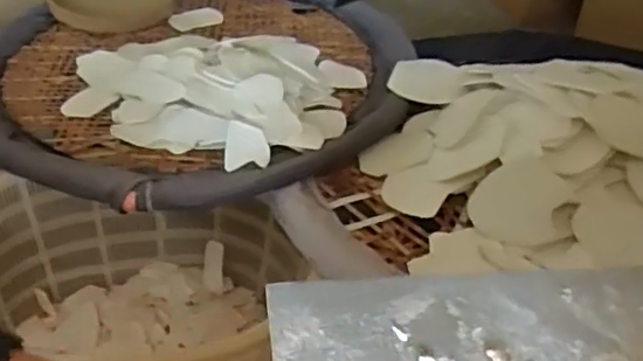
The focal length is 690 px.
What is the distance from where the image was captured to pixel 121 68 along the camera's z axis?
1.338 meters

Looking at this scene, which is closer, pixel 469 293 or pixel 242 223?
pixel 469 293

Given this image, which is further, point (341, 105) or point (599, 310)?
point (341, 105)

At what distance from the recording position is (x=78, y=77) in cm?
134.4

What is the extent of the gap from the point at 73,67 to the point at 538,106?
0.902 m

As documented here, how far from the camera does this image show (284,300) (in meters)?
0.537

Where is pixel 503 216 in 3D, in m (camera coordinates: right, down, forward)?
(0.242, 0.047, 0.989)

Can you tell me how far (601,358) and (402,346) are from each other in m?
0.129

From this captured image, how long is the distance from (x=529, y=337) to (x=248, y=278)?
2.567 ft

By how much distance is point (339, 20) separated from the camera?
1.524 metres

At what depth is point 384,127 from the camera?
1.189m

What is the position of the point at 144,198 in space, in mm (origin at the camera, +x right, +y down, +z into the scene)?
(-263, 27, 1007)

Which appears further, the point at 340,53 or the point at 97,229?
the point at 340,53

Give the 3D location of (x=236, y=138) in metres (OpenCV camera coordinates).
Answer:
(-0.136, -0.067, 1.095)

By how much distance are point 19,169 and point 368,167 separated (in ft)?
1.908

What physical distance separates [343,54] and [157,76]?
37.5cm

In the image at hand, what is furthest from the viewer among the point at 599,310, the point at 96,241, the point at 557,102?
the point at 96,241

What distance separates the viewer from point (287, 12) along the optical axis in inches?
63.08

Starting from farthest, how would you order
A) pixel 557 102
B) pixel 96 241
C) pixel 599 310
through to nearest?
pixel 96 241
pixel 557 102
pixel 599 310

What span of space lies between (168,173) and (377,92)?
39.9cm

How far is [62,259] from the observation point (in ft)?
3.870

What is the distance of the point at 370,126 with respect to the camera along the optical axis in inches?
46.56

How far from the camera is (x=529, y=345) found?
1.682ft
